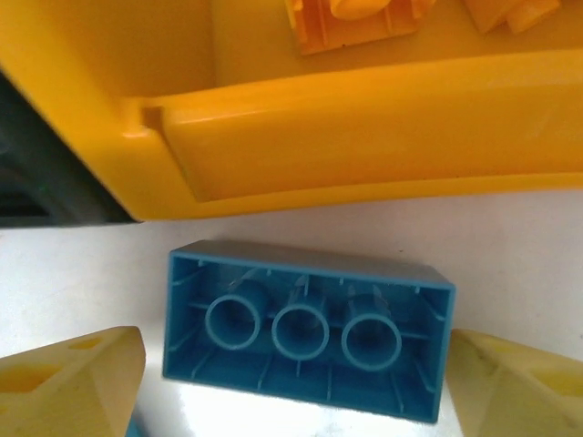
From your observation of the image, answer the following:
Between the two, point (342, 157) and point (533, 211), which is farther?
point (533, 211)

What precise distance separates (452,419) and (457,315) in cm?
3.0

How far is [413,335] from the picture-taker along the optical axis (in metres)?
0.082

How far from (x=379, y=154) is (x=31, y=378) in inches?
3.22

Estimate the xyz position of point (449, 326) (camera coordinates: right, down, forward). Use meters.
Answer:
(0.034, 0.023, 0.075)

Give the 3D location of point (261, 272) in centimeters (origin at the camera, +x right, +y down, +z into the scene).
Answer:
(-0.7, 1.4, 9.3)

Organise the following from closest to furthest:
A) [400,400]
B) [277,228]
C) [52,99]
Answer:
[52,99], [400,400], [277,228]

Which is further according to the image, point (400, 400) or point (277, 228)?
point (277, 228)

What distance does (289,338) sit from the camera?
0.279 feet

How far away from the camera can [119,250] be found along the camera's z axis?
0.361 feet

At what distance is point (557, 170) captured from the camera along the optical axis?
0.062m

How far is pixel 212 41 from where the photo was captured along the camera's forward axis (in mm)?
95

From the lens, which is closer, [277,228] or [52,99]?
[52,99]

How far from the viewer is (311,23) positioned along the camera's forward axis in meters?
0.082

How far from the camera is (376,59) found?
0.300 ft

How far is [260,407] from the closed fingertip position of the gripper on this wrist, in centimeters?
2.9

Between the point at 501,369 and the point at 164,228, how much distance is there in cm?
9.2

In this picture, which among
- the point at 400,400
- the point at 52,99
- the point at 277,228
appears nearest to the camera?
the point at 52,99

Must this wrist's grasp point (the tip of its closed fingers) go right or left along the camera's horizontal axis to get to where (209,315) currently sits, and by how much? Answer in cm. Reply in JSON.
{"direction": "left", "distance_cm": 2.0}

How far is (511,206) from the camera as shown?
0.094 metres

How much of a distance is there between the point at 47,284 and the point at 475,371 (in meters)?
0.126

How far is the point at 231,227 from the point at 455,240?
2.46 inches

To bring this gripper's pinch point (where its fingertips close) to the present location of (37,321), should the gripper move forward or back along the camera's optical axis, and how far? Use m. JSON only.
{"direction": "forward", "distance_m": 0.022}

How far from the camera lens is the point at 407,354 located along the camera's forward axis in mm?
88

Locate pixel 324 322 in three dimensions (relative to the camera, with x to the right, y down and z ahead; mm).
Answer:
(8, 23, 80)

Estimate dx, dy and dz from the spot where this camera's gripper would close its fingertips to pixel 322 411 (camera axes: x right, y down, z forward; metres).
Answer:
(0.008, 0.023, 0.011)
